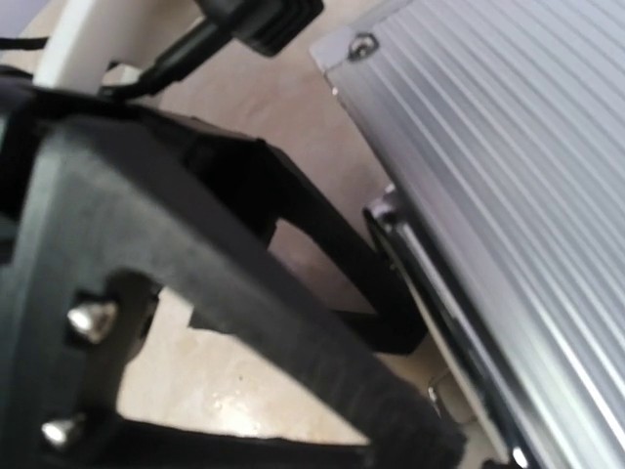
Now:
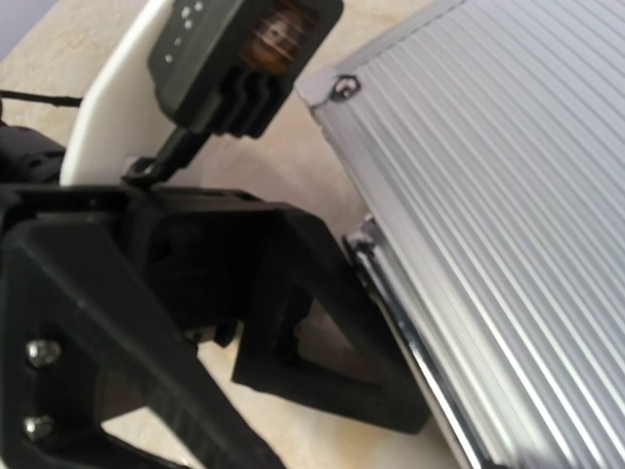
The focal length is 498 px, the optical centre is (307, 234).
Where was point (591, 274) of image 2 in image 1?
out of view
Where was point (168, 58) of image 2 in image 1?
out of view
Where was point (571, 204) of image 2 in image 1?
out of view
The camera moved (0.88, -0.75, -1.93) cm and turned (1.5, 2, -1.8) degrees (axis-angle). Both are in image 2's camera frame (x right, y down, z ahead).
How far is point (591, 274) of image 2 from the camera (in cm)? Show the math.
Match in image 1: out of view, so can't triangulate
Depth by eye ≈ 10.6 cm
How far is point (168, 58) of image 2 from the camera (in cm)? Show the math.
Match in image 1: out of view, so can't triangulate
Depth by eye ≈ 11.9 cm
